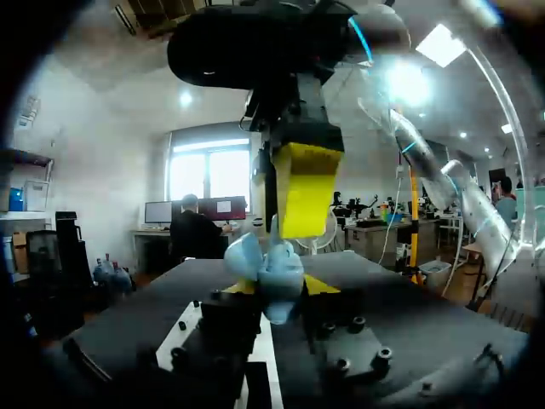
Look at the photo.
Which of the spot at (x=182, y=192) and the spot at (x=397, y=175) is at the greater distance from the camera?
the spot at (x=182, y=192)
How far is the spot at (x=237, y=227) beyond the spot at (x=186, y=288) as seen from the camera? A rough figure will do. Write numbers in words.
six feet
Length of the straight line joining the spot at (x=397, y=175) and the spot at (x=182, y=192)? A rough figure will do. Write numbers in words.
ten feet
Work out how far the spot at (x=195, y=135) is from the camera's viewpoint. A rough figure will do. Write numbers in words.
nine feet
